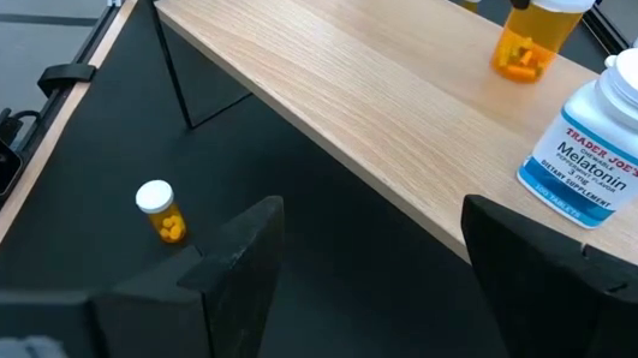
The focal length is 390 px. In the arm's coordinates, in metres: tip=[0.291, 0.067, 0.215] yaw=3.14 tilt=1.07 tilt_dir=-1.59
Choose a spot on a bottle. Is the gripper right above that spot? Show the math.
Bottle: at (614, 141)
Where the gripper would land: below the image
Error right in the image ≈ 0.112 m
Error up in the image ≈ 0.052 m
Image right, in the arm's axes = (cos(yaw), sin(yaw)) = (cos(3.14), sin(3.14)) = (-1.000, 0.002)
Image up, in the arm's axes = (-sin(yaw), cos(yaw)) = (-0.002, -1.000)
Move = error right × image right + error up × image up = 0.112 × (-1.000, 0.002) + 0.052 × (-0.002, -1.000) = (-0.112, -0.052) m
Goal = tip + move = (0.291, 0.067) + (-0.112, -0.052) = (0.179, 0.015) m
Distance to move = √((-0.112)² + (-0.052)²) = 0.123 m
Lined up (within 0.02 m)? 0.123 ≥ 0.02, so no
